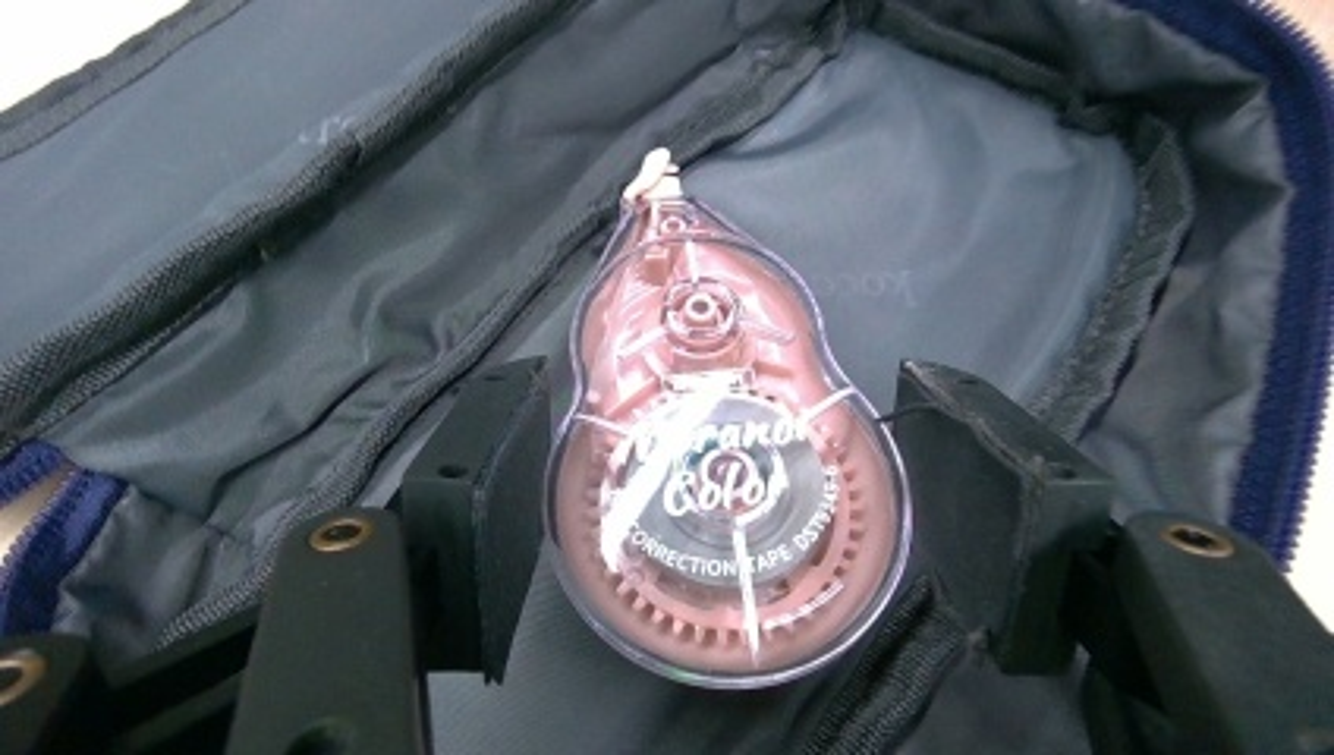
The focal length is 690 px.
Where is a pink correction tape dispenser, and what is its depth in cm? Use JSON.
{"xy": [728, 517], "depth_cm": 7.6}
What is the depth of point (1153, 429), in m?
0.115
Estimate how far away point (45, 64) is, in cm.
17.2
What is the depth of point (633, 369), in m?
0.086
